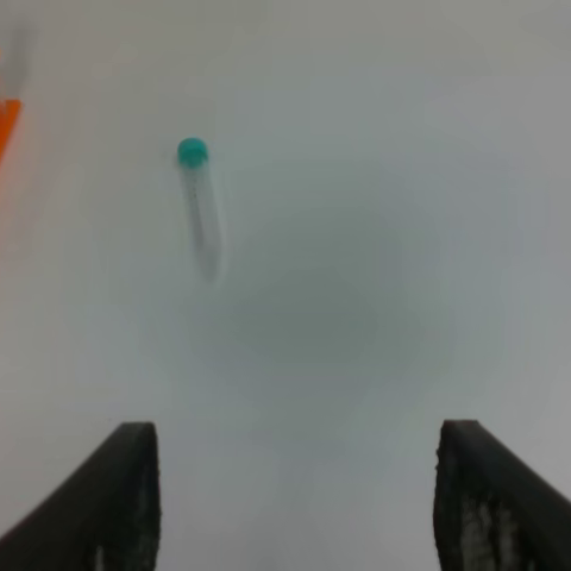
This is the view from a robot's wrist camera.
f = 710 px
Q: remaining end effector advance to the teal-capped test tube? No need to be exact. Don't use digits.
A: thirty-seven centimetres
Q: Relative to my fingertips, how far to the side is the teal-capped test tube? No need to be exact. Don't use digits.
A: left: five centimetres
